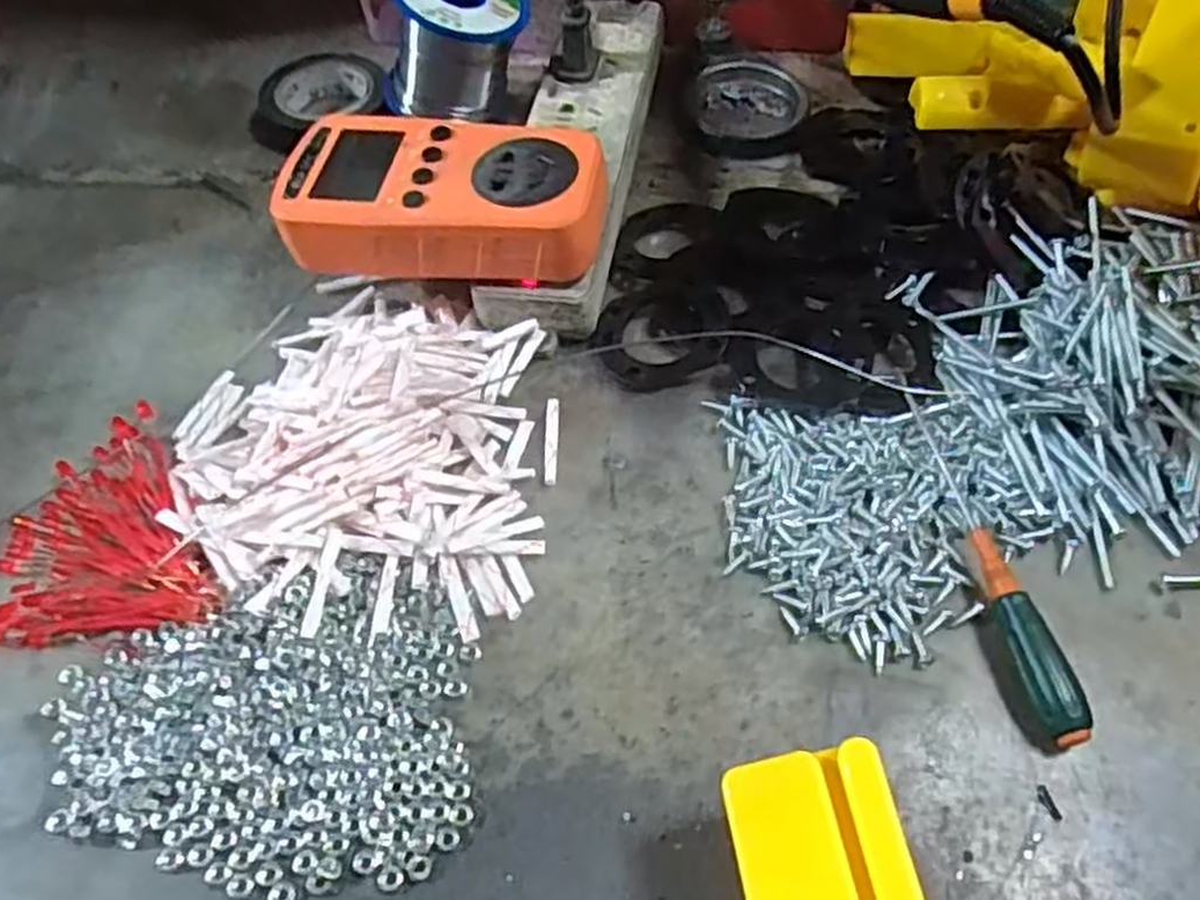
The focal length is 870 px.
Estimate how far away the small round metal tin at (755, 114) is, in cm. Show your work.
Edge pixels: (687, 106), (810, 106)
True size ≈ 6.6 cm
Size in pixels = 810 − 687 = 123 px
Distance from the camera = focal length × true size ÷ size in pixels = 870 × 6.6 ÷ 123 = 46.7 cm
